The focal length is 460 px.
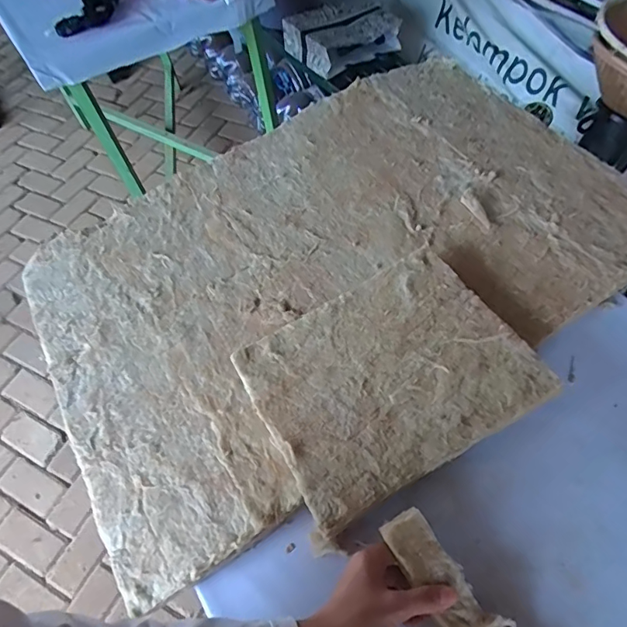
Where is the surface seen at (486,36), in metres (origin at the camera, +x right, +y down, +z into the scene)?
(0.597, -0.952, 1.619)

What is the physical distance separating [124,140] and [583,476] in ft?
7.507

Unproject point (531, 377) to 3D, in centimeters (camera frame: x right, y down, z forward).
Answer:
(22.9, 6.7, 47.0)

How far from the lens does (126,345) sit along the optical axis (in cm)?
59.3

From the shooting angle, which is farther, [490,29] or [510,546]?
[490,29]

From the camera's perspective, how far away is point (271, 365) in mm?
515

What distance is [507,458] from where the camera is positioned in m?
0.476

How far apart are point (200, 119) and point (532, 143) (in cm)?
217.0

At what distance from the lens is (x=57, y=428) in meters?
1.406

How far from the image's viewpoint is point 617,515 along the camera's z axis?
0.441m

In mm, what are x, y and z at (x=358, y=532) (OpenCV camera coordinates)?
(45, 218, 449)

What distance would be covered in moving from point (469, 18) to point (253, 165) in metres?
1.400

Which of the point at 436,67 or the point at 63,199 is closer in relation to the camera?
the point at 436,67

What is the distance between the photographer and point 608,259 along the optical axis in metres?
0.570

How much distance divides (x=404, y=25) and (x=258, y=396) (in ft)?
6.333

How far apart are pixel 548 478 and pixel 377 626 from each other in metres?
0.241

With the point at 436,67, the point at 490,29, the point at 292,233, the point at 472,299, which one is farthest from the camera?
the point at 490,29

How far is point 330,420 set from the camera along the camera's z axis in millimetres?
476

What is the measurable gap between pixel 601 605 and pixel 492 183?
52.3 centimetres

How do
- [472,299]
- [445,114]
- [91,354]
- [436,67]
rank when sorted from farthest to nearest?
[436,67], [445,114], [91,354], [472,299]

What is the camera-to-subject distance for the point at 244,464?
492 mm

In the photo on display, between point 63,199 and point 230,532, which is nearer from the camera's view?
point 230,532

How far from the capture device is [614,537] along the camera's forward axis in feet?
1.410
